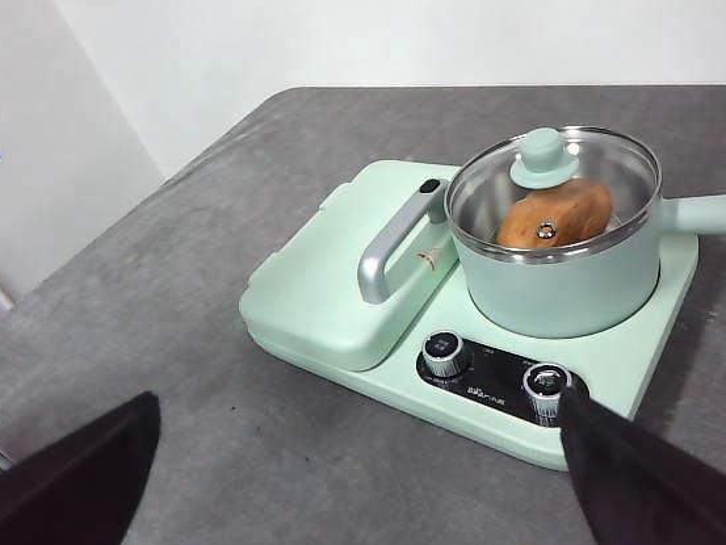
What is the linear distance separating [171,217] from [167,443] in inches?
17.11

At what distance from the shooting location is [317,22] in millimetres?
1016

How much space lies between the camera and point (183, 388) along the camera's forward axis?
0.631 meters

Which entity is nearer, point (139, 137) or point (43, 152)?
point (43, 152)

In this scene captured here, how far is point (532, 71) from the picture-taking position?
0.853 metres

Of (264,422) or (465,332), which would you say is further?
(264,422)

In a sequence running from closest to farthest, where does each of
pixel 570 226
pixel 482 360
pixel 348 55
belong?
pixel 570 226 < pixel 482 360 < pixel 348 55

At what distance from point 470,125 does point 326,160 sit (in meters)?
0.219

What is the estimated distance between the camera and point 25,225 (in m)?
1.474

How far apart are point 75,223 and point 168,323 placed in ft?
3.365

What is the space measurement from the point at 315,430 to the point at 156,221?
53.0cm

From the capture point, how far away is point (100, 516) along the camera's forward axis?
0.326ft

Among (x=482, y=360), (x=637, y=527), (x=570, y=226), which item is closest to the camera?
(x=637, y=527)

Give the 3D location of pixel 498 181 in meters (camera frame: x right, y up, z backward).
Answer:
(0.109, 0.073, -0.480)

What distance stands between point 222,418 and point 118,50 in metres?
1.179

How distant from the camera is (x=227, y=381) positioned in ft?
2.023

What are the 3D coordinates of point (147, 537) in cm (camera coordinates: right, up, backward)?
(-18.4, -22.7, -50.9)

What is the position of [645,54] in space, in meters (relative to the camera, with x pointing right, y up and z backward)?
(0.355, 0.275, -0.749)

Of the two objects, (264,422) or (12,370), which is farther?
(12,370)

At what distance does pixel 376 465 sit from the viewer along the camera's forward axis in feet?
1.606

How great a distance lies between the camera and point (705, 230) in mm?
427

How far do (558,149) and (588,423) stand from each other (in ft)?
1.151

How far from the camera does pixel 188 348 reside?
0.674 metres
